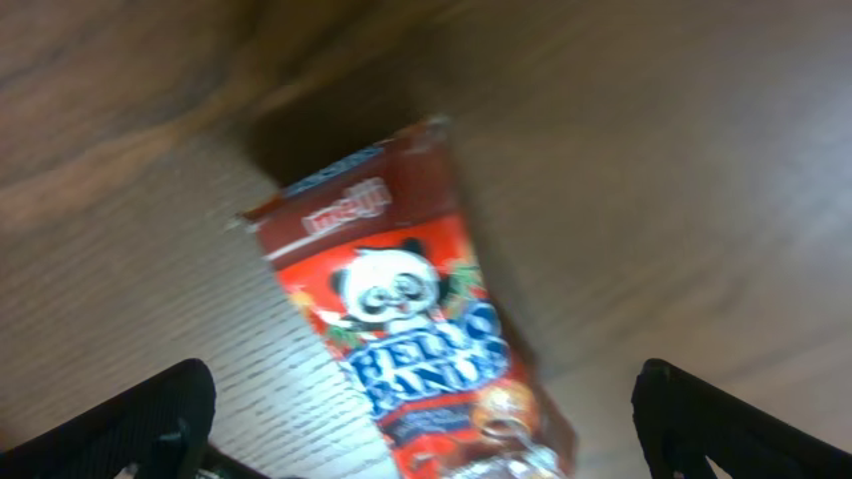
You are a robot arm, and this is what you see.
Find how much the Hello Panda box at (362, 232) is above or below the end effector axis, per the wrist camera. I need it in centimeters. Round it.
2 up
left or right of the jaws: the Hello Panda box
left
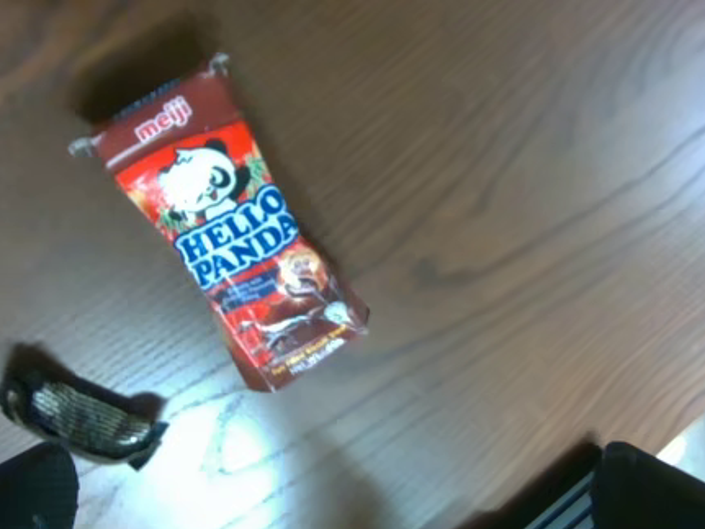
Find how much the Hello Panda box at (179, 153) is above or below the end effector axis, per the wrist camera. I need it in centimeters. Round it.
3 up
left or right of the jaws: the Hello Panda box
left
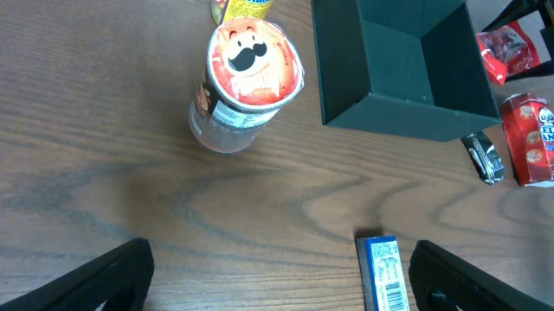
Find how much the can at (253, 77) is above or below the end effector axis, per the wrist camera. I need it in centimeters. Round it.
3 up
left or right of the jaws: the can at (253, 77)
left
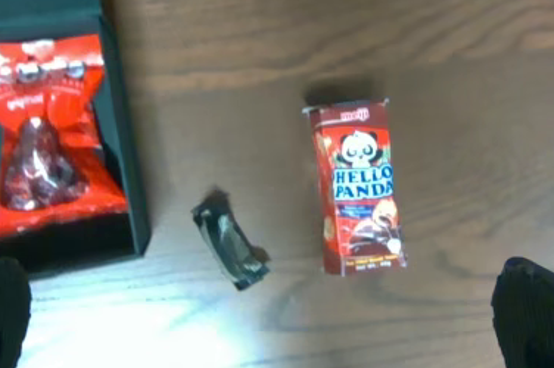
left or right of the jaws: the Hello Panda box at (363, 245)
right
